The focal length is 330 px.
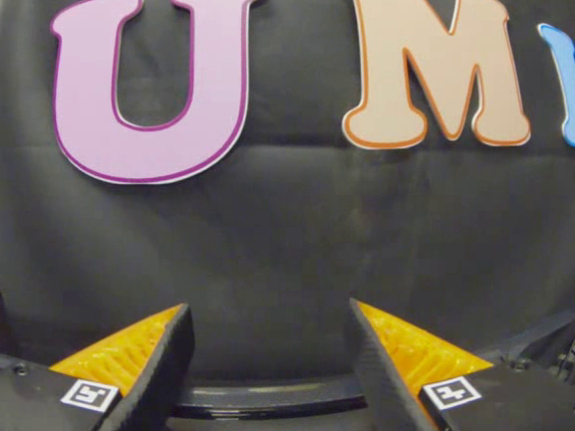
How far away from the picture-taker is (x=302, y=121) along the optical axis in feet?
1.053

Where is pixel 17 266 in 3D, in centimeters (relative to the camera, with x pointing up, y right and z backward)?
(-8.4, -33.1, -29.7)

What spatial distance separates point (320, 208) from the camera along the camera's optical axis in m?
0.346

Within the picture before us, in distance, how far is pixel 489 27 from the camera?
1.134 feet

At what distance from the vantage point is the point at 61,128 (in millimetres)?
280

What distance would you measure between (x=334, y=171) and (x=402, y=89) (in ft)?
0.458

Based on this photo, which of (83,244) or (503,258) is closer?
(83,244)

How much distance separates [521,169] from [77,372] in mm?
545

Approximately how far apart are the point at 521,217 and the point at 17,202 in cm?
69.2

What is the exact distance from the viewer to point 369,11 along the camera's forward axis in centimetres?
31.0

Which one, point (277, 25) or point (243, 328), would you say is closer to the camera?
point (277, 25)

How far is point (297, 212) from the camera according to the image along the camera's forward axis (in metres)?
0.342

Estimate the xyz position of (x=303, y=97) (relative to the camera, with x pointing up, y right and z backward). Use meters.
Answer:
(0.140, 0.017, -0.317)

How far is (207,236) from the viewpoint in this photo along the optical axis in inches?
12.97

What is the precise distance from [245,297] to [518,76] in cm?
53.6

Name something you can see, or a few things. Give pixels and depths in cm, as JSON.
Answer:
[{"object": "wall cloth", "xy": [270, 250], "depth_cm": 34.5}]

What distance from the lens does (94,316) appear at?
32.1 centimetres
